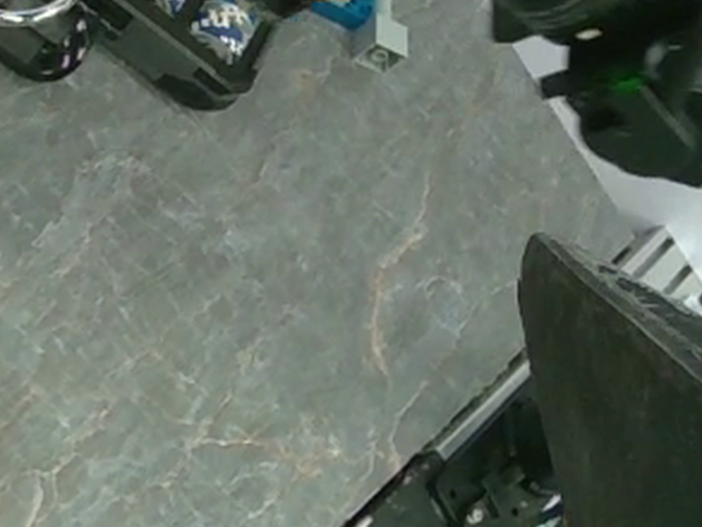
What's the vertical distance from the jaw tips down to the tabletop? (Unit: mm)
~430 millimeters

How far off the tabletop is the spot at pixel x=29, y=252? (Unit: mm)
~0 millimeters

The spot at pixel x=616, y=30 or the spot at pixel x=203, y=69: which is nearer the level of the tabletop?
the spot at pixel x=203, y=69

